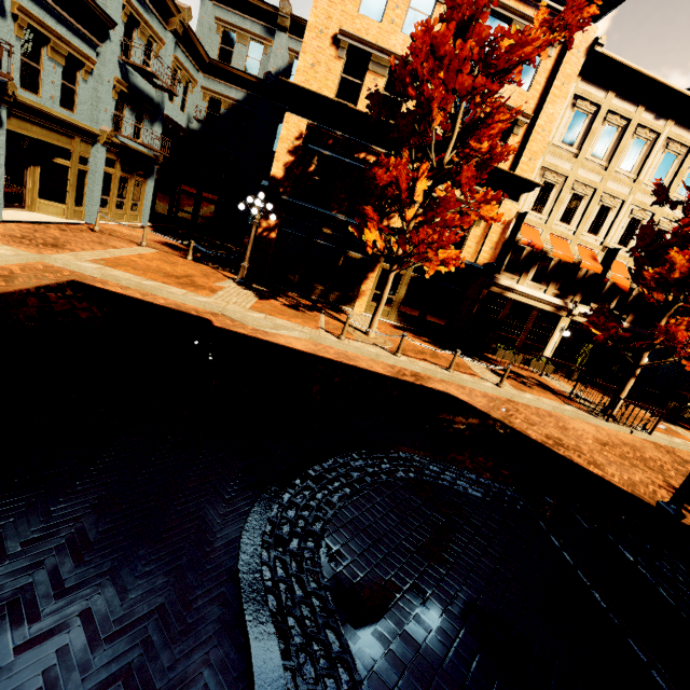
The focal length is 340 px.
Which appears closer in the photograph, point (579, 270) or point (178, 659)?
point (178, 659)

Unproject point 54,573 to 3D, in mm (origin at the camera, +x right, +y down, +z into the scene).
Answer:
(-2360, 1852, 2803)

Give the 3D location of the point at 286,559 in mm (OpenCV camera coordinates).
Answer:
(-601, 2190, 3531)

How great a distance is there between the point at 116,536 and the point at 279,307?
1008cm

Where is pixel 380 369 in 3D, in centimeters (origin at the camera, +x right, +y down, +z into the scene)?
(105, 73, 1035)

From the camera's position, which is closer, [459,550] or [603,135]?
[459,550]

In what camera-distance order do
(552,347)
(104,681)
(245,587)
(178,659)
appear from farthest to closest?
(552,347) → (245,587) → (178,659) → (104,681)

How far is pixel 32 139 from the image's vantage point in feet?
43.1

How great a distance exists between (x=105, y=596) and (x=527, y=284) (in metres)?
19.4

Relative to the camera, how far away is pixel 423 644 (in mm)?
3117

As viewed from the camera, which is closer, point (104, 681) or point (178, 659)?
point (104, 681)

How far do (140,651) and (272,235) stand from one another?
15.0 meters

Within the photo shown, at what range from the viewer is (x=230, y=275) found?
50.8ft

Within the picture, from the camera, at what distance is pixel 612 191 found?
53.6 ft

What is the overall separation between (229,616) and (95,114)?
1954 centimetres

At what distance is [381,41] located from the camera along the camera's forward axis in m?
13.7

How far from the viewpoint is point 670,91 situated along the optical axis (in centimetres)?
1474

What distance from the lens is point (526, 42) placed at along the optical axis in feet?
30.5

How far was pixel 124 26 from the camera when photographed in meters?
15.2

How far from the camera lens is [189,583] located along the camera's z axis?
3.06m

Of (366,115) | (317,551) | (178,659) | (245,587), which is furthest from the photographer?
(366,115)

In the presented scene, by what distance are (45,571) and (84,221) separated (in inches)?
701

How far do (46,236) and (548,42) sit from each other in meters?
17.0
